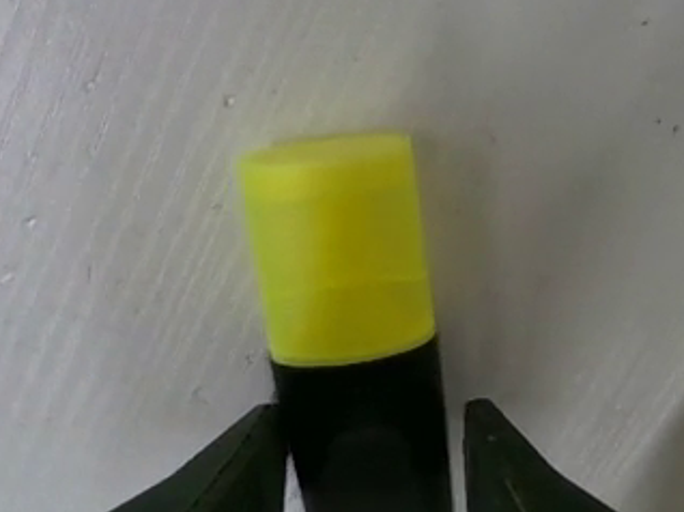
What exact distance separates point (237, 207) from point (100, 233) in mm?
22

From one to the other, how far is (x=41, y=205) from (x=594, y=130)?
89 mm

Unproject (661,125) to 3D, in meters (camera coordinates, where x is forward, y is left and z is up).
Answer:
(0.135, -0.052, 0.021)

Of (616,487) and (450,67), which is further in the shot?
(616,487)

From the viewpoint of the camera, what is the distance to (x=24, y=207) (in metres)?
0.138

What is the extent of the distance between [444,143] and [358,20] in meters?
0.023

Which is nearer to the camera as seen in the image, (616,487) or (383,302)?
(383,302)

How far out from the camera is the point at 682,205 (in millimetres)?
139

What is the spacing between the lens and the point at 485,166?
0.137 meters

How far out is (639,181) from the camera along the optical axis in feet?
0.453

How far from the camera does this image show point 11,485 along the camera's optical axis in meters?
0.155

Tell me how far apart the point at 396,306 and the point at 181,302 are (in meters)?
0.038

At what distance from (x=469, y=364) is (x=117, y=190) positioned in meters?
0.066

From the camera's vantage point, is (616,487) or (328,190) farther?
(616,487)

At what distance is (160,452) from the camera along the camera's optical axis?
15.3cm

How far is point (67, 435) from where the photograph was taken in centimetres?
15.2

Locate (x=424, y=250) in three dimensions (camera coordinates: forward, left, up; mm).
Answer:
(141, -14, 1)

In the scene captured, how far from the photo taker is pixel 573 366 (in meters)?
0.149

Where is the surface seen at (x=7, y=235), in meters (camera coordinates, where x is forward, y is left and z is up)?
(0.140, 0.053, 0.003)

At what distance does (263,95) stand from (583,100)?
0.050 meters

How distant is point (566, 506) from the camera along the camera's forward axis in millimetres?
92
